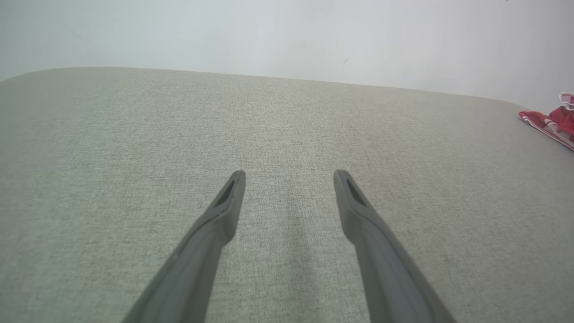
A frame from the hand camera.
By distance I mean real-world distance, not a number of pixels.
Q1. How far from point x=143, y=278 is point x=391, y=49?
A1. The vector from point x=391, y=49 to point x=143, y=278 has a length of 66 cm.

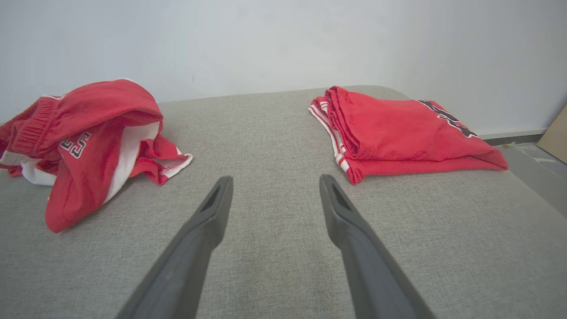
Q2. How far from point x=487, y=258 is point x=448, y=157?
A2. The vector from point x=448, y=157 to point x=487, y=258 has a length of 12 cm.

